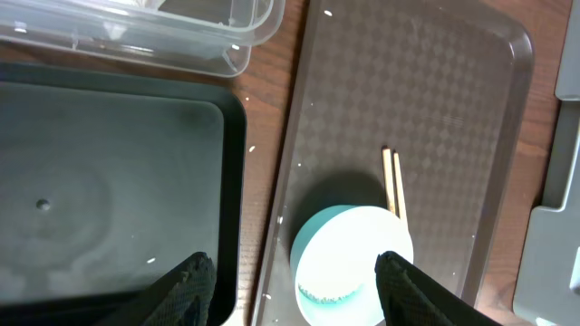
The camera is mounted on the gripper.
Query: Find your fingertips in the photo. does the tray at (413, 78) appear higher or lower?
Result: higher
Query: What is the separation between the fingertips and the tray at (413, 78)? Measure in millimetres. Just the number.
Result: 279
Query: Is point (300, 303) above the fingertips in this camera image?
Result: no
